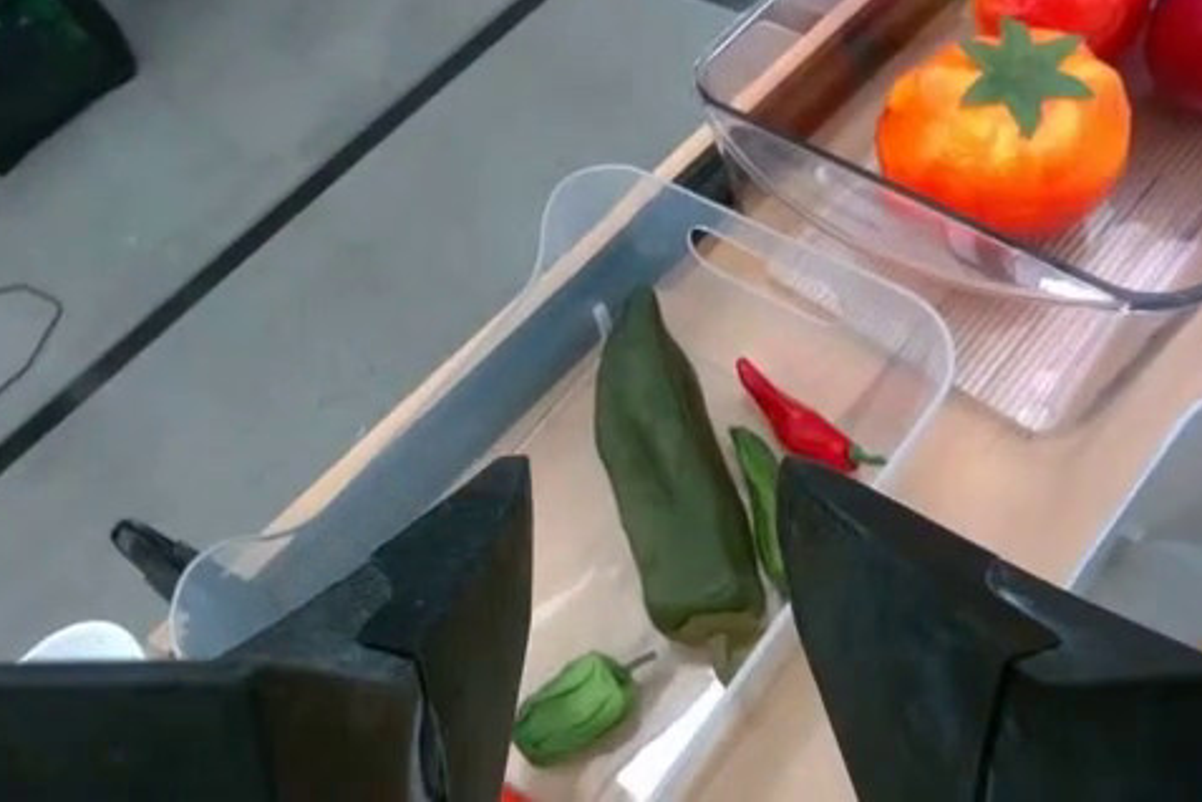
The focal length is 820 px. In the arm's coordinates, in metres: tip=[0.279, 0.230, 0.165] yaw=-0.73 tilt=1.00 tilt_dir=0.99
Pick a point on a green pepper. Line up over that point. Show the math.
Green pepper: pixel (580, 704)
Going straight down, the gripper lands at: (738, 726)
Error right in the image ≈ -0.045 m
Error up in the image ≈ 0.010 m
Image right, in the arm's axes = (cos(yaw), sin(yaw)) = (cos(-0.73), sin(-0.73)) = (0.745, -0.667)
Image up, in the arm's axes = (-sin(yaw), cos(yaw)) = (0.667, 0.745)
Move = error right * image right + error up * image up = -0.045 * (0.745, -0.667) + 0.010 * (0.667, 0.745) = (-0.027, 0.037) m
Goal = tip + move = (0.279, 0.230) + (-0.027, 0.037) = (0.252, 0.267) m
Length of the move = sqrt((-0.027)^2 + 0.037^2) = 0.046 m
Lined up before the move (within 0.02 m)? 0.046 >= 0.02, so no
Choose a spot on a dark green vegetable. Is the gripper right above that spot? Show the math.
Dark green vegetable: pixel (669, 475)
Going straight down, the gripper lands at: (738, 726)
Error right in the image ≈ -0.013 m
Error up in the image ≈ 0.074 m
Image right, in the arm's axes = (cos(yaw), sin(yaw)) = (cos(-0.73), sin(-0.73)) = (0.745, -0.667)
Image up, in the arm's axes = (-sin(yaw), cos(yaw)) = (0.667, 0.745)
Move = error right * image right + error up * image up = -0.013 * (0.745, -0.667) + 0.074 * (0.667, 0.745) = (0.040, 0.064) m
Goal = tip + move = (0.279, 0.230) + (0.040, 0.064) = (0.319, 0.294) m
Length of the move = sqrt(0.040^2 + 0.064^2) = 0.075 m
Lined up (within 0.02 m)? 0.075 >= 0.02, so no
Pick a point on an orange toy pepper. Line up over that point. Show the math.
Orange toy pepper: pixel (1006, 122)
Going straight down, the gripper lands at: (738, 726)
Error right in the image ≈ 0.110 m
Error up in the image ≈ 0.171 m
Image right, in the arm's axes = (cos(yaw), sin(yaw)) = (cos(-0.73), sin(-0.73)) = (0.745, -0.667)
Image up, in the arm's axes = (-sin(yaw), cos(yaw)) = (0.667, 0.745)
Move = error right * image right + error up * image up = 0.110 * (0.745, -0.667) + 0.171 * (0.667, 0.745) = (0.196, 0.054) m
Goal = tip + move = (0.279, 0.230) + (0.196, 0.054) = (0.475, 0.284) m
Length of the move = sqrt(0.196^2 + 0.054^2) = 0.203 m
Lined up before the move (within 0.02 m)? 0.203 >= 0.02, so no
